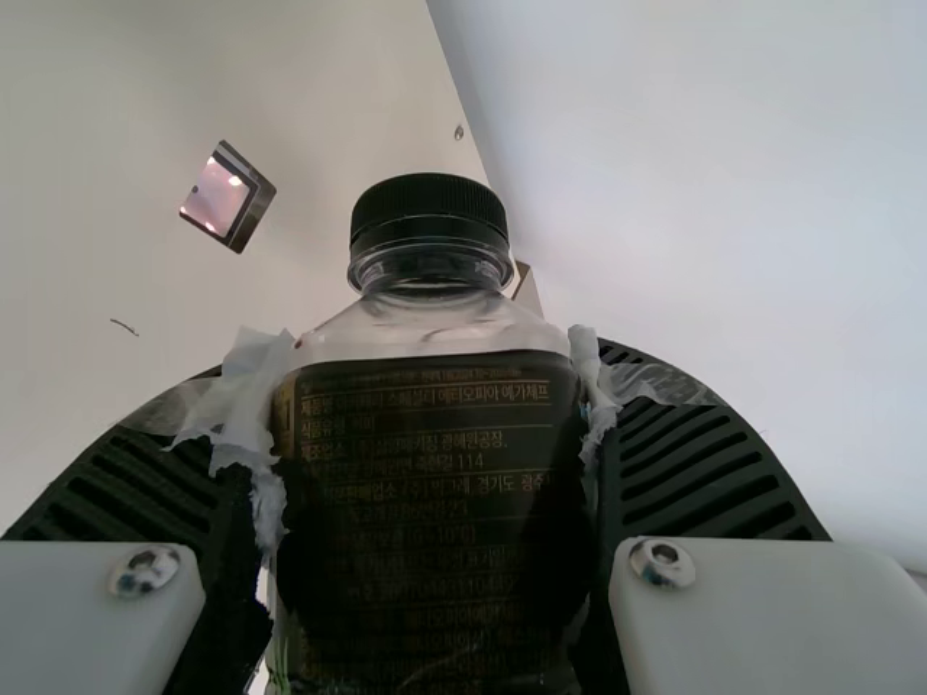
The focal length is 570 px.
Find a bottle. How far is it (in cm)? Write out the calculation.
Location: (436, 558)
Edges: (272, 432), (580, 436)
Apparent size = √((580 - 272)² + (436 - 432)²) = 308 px
True size ≈ 5.4 cm
Depth = focal length · true size / apparent size = 570 · 5.4 / 308 = 10.0 cm
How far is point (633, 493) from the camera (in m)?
0.08
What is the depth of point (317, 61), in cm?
36.7
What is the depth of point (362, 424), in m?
0.10
